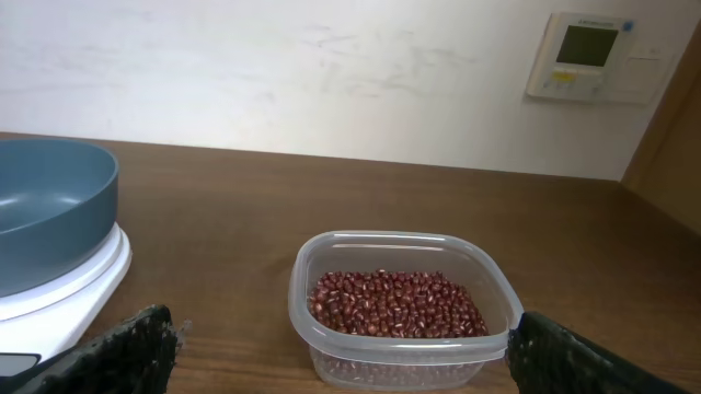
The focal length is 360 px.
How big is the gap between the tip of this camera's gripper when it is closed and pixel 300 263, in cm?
18.2

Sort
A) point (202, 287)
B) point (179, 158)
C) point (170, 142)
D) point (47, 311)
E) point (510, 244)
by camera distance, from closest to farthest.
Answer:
point (47, 311)
point (202, 287)
point (510, 244)
point (179, 158)
point (170, 142)

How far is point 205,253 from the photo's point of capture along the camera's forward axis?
1.222 ft

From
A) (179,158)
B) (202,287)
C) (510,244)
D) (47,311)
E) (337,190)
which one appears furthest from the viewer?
(179,158)

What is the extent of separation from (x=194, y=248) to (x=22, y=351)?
0.519 feet

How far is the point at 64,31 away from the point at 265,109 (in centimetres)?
30.6

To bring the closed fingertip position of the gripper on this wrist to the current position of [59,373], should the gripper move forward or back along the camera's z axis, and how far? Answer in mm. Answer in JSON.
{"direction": "back", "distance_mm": 35}

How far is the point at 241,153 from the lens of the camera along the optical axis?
0.599 metres

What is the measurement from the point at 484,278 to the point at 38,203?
41.4 centimetres

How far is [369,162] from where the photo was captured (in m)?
0.623

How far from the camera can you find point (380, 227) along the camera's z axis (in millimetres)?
452

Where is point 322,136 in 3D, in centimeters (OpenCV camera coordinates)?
(-4.2, -10.3, 60.9)

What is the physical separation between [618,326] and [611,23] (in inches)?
17.98

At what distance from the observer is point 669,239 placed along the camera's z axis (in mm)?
499

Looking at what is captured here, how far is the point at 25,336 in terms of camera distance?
0.803 feet

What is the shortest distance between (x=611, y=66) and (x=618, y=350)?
46.6cm

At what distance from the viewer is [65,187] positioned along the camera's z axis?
1.139 ft

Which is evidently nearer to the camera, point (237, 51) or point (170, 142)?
point (237, 51)

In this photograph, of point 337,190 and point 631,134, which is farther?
point 631,134

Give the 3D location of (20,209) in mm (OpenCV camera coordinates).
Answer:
(-307, 12, 330)

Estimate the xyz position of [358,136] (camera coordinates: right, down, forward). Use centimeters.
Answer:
(1.9, -10.4, 61.2)

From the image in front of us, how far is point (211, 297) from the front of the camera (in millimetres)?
321

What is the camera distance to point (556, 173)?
0.662m

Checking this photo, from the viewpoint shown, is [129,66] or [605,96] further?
[605,96]

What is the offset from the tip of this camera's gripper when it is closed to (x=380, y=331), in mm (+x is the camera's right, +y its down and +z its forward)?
(24, 60, 154)

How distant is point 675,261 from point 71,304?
656 mm

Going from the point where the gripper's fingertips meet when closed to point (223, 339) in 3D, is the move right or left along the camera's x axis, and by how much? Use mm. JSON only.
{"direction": "left", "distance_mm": 99}
